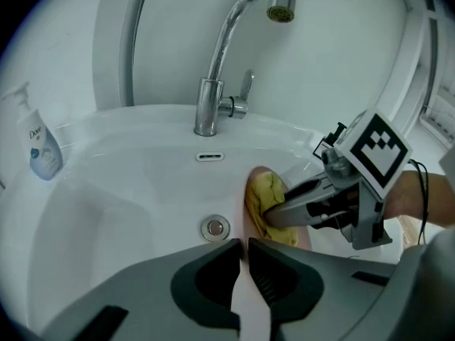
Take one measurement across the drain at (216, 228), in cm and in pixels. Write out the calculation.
Real span ≈ 6.2 cm
Edge pixels: (200, 228), (229, 228)
Span in pixels = 229 - 200 = 29 px
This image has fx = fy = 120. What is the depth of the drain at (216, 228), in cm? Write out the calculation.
Distance from the camera = focal length * real span / span in pixels = 120 * 6.2 / 29 = 25.7 cm
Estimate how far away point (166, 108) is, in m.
0.205
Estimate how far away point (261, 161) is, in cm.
27.8
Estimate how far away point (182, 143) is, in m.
0.194
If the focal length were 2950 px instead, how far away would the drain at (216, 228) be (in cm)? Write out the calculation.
Distance from the camera = focal length * real span / span in pixels = 2950 * 6.2 / 29 = 630.7 cm
